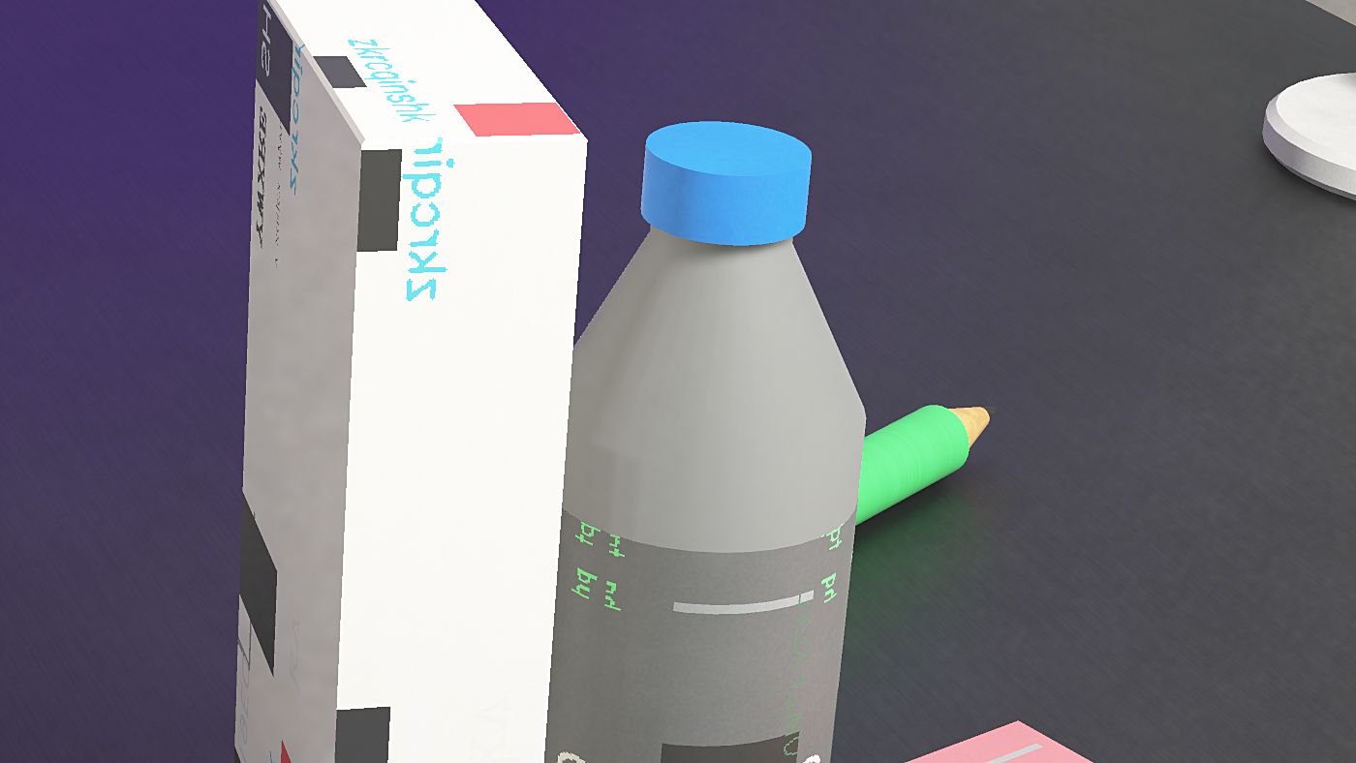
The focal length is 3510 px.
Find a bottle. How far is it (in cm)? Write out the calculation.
Position in the image: (707, 477)
Edges: (567, 437), (861, 458)
Span in pixels = sqrt((861 - 567)^2 + (458 - 437)^2) = 295 px
Physical span ≈ 5.4 cm
Depth = focal length * physical span / span in pixels = 3510 * 5.4 / 295 = 64.3 cm
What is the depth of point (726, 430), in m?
0.62
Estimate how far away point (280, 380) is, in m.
0.65
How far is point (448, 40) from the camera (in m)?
0.63
